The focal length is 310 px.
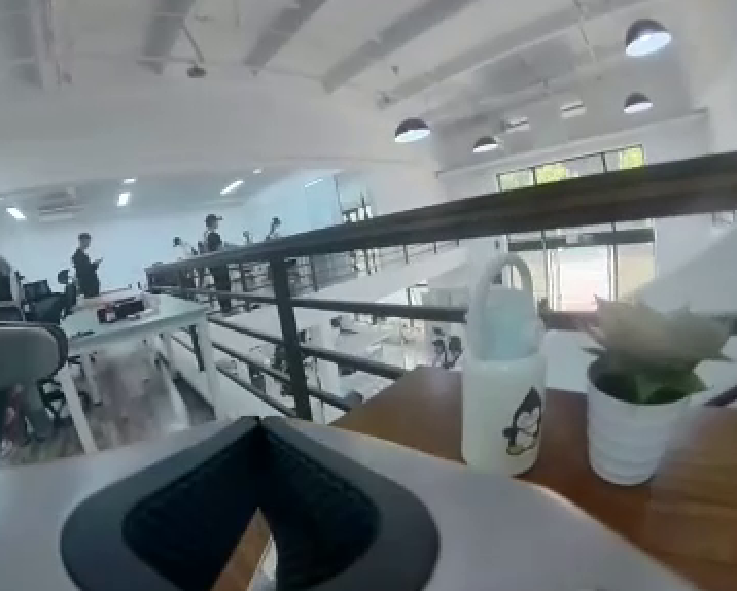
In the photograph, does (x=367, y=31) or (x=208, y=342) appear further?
(x=367, y=31)

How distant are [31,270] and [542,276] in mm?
8520

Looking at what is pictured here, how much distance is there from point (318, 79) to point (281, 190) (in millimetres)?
2029

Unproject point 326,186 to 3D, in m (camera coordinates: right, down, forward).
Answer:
(-0.746, -2.102, 5.775)

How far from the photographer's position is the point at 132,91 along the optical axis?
250.1cm

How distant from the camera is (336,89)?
14.761 ft

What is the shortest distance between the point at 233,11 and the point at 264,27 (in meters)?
0.556

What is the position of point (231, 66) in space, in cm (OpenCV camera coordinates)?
(-161.3, -303.4, 317.9)

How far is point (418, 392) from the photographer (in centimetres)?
50.5

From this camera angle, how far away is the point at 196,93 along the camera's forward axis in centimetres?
309.1

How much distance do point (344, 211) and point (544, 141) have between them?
3.861 m

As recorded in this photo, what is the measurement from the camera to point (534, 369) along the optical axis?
284mm

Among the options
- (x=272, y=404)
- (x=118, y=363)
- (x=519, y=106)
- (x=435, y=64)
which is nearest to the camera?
(x=272, y=404)

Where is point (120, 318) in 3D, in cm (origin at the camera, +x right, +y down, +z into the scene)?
(-122.3, 14.4, 123.4)

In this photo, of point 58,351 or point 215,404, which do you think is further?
point 215,404

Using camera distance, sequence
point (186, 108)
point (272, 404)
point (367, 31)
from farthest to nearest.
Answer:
point (367, 31) > point (186, 108) > point (272, 404)

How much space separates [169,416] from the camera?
1689mm

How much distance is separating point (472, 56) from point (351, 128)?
7.458ft

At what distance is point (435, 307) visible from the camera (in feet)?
2.424

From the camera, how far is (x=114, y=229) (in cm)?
345.5

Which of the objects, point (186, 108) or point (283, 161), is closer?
point (186, 108)

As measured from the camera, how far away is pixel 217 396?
1.448 metres

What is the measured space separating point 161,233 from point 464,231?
15.607 ft
